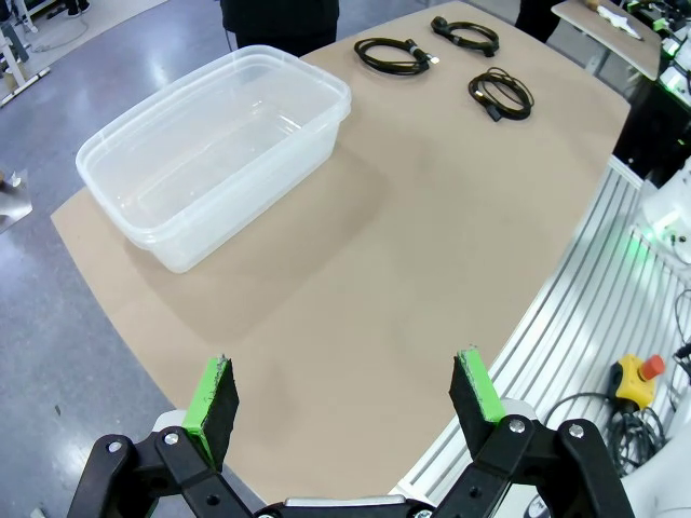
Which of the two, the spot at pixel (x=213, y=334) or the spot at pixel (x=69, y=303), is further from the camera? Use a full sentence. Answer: For the spot at pixel (x=213, y=334) versus the spot at pixel (x=69, y=303), the deeper object is the spot at pixel (x=69, y=303).
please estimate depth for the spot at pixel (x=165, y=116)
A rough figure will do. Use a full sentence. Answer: By my estimate, the spot at pixel (x=165, y=116) is 48 centimetres from the camera.
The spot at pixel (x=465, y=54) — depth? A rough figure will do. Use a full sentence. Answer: From the viewpoint of this photo, the spot at pixel (x=465, y=54) is 78 centimetres away.
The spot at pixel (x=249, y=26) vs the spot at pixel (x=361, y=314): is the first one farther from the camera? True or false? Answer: True
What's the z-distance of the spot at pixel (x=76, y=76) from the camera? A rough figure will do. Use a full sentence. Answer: Looking through the camera, the spot at pixel (x=76, y=76) is about 206 centimetres away.
